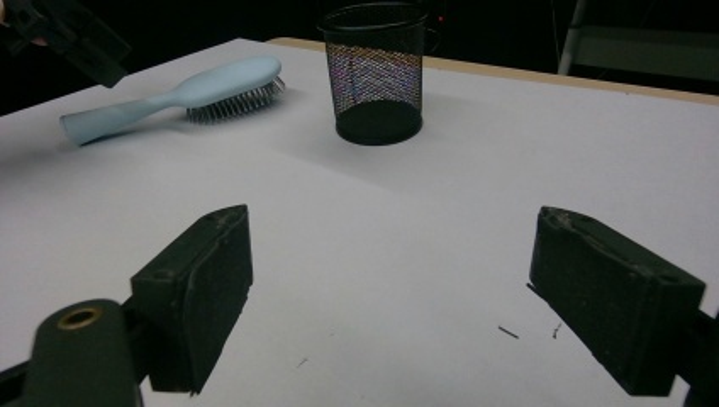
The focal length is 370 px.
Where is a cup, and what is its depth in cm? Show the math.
Pixel: (377, 72)
Edge pixels: (329, 70), (420, 75)
Size in the image = sqrt((420 - 329)**2 + (75 - 70)**2) = 91 px
Physical size ~ 7.5 cm
Distance from the camera = focal length * physical size / size in the image = 370 * 7.5 / 91 = 30.5 cm
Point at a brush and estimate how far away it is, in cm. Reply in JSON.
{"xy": [195, 90], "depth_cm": 37.1}
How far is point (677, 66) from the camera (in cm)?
131.1
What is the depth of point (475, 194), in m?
0.263
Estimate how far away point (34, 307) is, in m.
0.213
